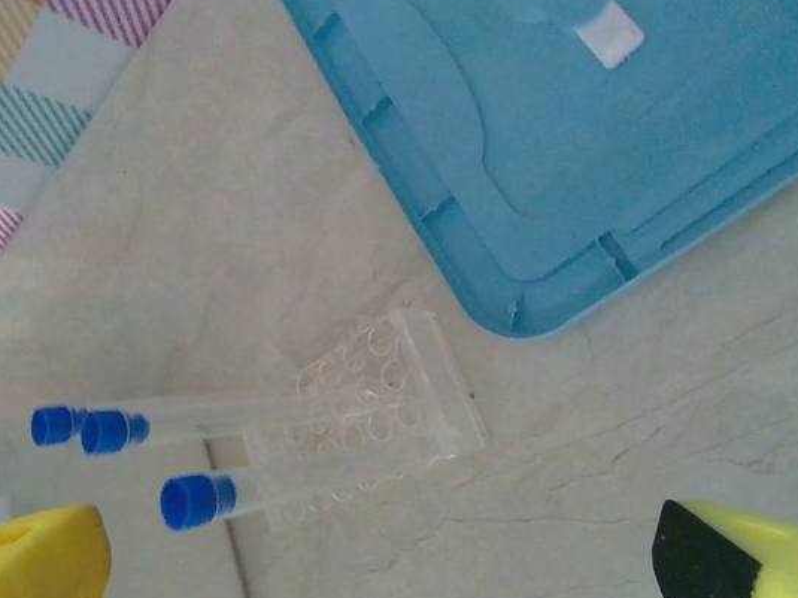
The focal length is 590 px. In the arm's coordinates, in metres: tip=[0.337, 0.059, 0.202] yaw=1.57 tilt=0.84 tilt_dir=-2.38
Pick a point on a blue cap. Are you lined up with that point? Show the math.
Blue cap: at (194, 500)
Going straight down, the gripper lands at: (658, 435)
Offset right in the image: about -0.089 m
Offset up in the image: about -0.010 m
Image right, in the arm's axes = (cos(yaw), sin(yaw)) = (cos(1.57), sin(1.57)) = (0.001, 1.000)
Image up, in the arm's axes = (-sin(yaw), cos(yaw)) = (-1.000, 0.001)
Move = offset right * image right + offset up * image up = -0.089 * (0.001, 1.000) + (-0.010) * (-1.000, 0.001) = (0.010, -0.089) m
Goal = tip + move = (0.337, 0.059) + (0.010, -0.089) = (0.347, -0.030) m
Distance to move = sqrt(0.010^2 + (-0.089)^2) = 0.090 m
Lined up (within 0.02 m)? 0.090 >= 0.02, so no
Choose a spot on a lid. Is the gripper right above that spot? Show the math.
Lid: at (566, 115)
Going straight down, the gripper lands at: (658, 435)
Offset right in the image: about -0.028 m
Offset up in the image: about 0.142 m
Image right, in the arm's axes = (cos(yaw), sin(yaw)) = (cos(1.57), sin(1.57)) = (0.001, 1.000)
Image up, in the arm's axes = (-sin(yaw), cos(yaw)) = (-1.000, 0.001)
Move = offset right * image right + offset up * image up = -0.028 * (0.001, 1.000) + 0.142 * (-1.000, 0.001) = (-0.142, -0.028) m
Goal = tip + move = (0.337, 0.059) + (-0.142, -0.028) = (0.195, 0.031) m
Distance to move = sqrt((-0.142)^2 + (-0.028)^2) = 0.145 m
Lined up (within 0.02 m)? 0.145 >= 0.02, so no
